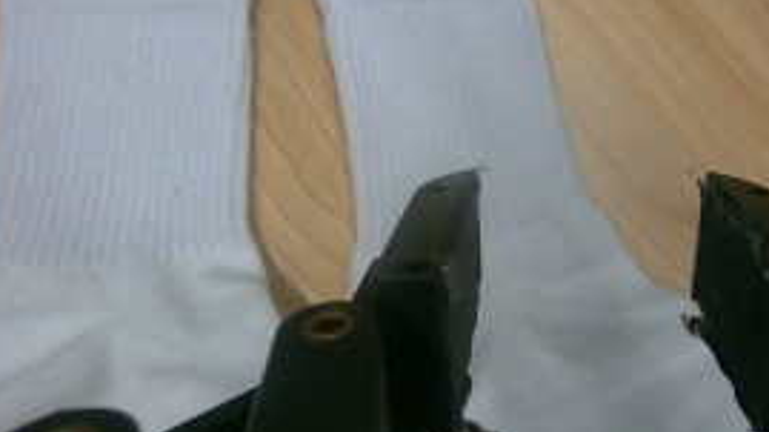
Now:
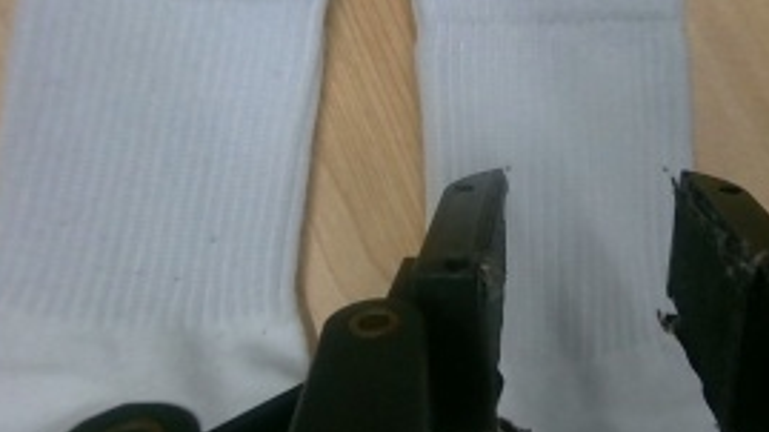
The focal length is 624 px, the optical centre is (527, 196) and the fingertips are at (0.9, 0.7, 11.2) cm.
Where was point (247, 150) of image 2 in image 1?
[197, 120]
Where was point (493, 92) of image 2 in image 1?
[390, 54]
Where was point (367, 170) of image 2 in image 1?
[297, 126]
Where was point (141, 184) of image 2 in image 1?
[112, 156]
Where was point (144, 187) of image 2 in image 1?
[114, 158]
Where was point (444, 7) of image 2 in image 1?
out of view
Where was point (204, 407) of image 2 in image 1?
[178, 318]
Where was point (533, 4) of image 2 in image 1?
out of view
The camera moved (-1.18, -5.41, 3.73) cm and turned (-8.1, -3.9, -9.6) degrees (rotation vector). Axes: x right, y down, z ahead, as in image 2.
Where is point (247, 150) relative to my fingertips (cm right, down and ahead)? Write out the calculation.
Same point in image 1: (197, 120)
Lens distortion: small
With the camera's turn undone = (197, 120) rotated by (8.1, 3.9, 9.6) degrees = (264, -19)
Parallax in y = -19 − 150 = -169 px
Pixels from centre = -19 − 196 = -215 px
Depth = (focal length × move down − pixels from centre × move ahead) ÷ parallax = (624 × (-5.41) − (-215) × 3.73) ÷ (-169) = (-3375.84 − (-801.95)) ÷ (-169) = -2573.89 ÷ (-169) = 15.2 cm
Right of the camera = (x − centre x) × depth ÷ focal length = (247 − 527) × 15.2 ÷ 624 = -6.8 cm
Down from the camera = (y − centre y) × depth ÷ focal length = (150 − 196) × 15.2 ÷ 624 = -1.1 cm
Offset = (right, down, depth) − fingertips = (-6.8, -1.1, 15.2) − (0.9, 0.7, 11.2) = (-7.7, -1.8, 4.0) cm
Between the fingers? no
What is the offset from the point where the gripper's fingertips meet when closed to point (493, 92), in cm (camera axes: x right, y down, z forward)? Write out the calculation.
Same point in image 1: (390, 54)
Lens distortion: small
With the camera's turn undone = (390, 54) rotated by (8.1, 3.9, 9.6) degrees = (462, -58)
Parallax in y = -58 − 92 = -150 px
Pixels from centre = -58 − 196 = -254 px
Depth = (focal length × move down − pixels from centre × move ahead) ÷ parallax = (624 × (-5.41) − (-254) × 3.73) ÷ (-150) = (-3375.84 − (-947.42)) ÷ (-150) = -2428.42 ÷ (-150) = 16.2 cm
Right of the camera = (x − centre x) × depth ÷ focal length = (493 − 527) × 16.2 ÷ 624 = -0.9 cm
Down from the camera = (y − centre y) × depth ÷ focal length = (92 − 196) × 16.2 ÷ 624 = -2.7 cm
Offset = (right, down, depth) − fingertips = (-0.9, -2.7, 16.2) − (0.9, 0.7, 11.2) = (-1.8, -3.4, 5.0) cm
Between the fingers? no
